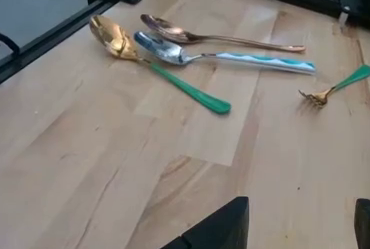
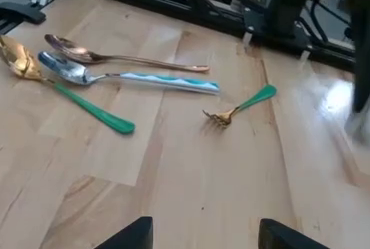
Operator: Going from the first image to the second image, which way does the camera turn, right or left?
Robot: Right.
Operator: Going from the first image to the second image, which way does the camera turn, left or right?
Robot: Right.
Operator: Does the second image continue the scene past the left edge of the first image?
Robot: No.
